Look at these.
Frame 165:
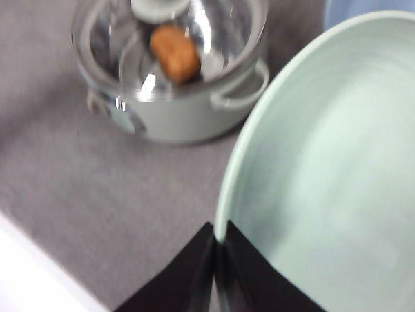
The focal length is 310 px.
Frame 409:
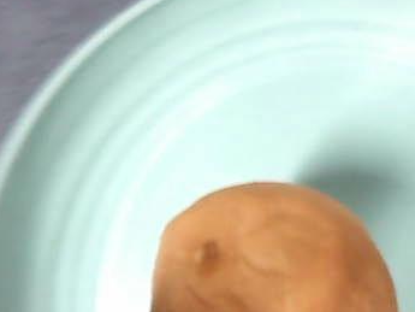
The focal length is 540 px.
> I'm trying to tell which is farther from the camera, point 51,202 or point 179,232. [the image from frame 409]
Point 51,202 is more distant.
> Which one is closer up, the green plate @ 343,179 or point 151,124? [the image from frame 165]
The green plate @ 343,179 is in front.
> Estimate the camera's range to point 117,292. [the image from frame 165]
The camera is 39.1 cm from point 117,292.
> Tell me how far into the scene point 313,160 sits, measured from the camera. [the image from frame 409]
The camera is 16.3 cm from point 313,160.
